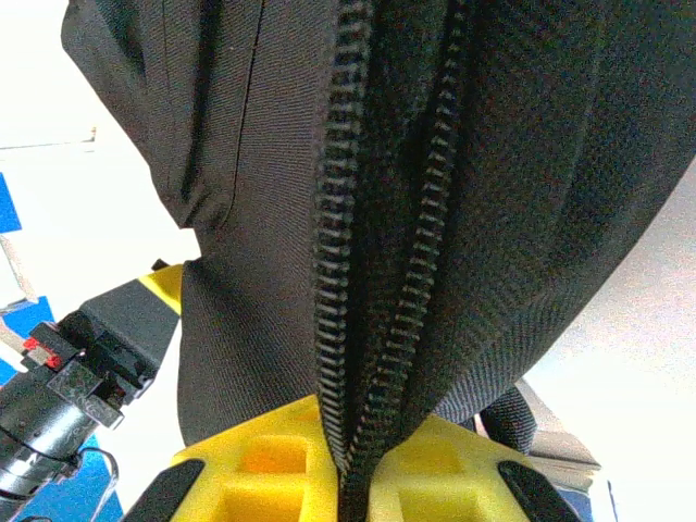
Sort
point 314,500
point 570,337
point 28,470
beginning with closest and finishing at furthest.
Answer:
1. point 314,500
2. point 570,337
3. point 28,470

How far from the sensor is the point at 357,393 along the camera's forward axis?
66mm

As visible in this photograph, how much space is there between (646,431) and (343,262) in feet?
0.50

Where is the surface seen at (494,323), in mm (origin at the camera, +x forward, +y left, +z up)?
(69, -24, -10)

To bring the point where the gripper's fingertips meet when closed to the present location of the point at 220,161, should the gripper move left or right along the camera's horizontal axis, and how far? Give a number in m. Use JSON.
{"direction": "left", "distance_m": 0.074}

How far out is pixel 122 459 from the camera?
2.132 feet

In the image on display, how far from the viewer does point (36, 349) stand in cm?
22.0

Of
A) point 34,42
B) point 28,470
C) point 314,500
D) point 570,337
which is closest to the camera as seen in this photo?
point 314,500

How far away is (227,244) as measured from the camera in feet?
0.83

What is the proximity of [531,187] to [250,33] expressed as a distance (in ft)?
0.56

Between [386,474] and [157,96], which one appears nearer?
[386,474]

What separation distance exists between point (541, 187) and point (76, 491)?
767 mm

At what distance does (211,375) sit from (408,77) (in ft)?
0.60

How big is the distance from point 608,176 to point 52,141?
82.6 cm

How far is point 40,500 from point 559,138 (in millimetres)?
775

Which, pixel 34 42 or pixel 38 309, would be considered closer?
pixel 34 42

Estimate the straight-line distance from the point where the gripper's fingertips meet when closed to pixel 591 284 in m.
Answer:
0.07

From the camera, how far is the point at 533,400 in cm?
18.2

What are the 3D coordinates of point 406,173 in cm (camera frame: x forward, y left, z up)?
(6.2, -0.9, 1.2)

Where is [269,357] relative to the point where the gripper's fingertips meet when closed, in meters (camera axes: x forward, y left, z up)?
(0.091, 0.034, -0.008)

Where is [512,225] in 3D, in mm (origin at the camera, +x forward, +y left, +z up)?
(67, -26, 5)

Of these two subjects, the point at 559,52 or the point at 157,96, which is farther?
the point at 157,96

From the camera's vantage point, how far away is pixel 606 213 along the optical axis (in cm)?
10.3

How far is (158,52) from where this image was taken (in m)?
0.24

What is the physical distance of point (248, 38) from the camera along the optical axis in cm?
19.4

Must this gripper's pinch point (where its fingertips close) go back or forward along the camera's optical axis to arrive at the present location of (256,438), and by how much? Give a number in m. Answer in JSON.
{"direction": "back", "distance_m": 0.023}

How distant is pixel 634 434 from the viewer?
0.15 m
